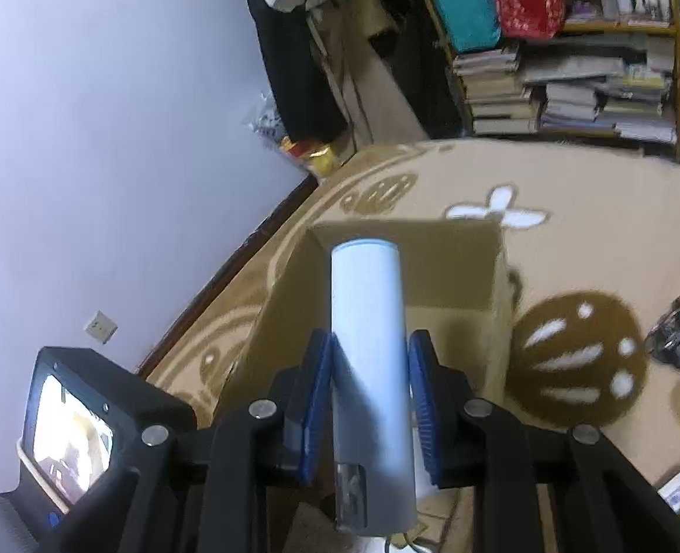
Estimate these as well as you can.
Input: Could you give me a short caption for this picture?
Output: Robot gripper working above an open cardboard box
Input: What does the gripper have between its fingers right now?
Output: A pale, smooth cylinder
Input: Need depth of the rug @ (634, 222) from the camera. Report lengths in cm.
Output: 25.1 centimeters.
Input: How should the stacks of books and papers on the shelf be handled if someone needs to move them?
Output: Lift a few at a time and keep them level so the stacks don't topple.
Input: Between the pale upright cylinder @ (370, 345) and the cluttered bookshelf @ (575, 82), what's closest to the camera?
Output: The pale upright cylinder.
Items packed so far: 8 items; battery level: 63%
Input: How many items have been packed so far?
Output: So far, 8 items have been packed.
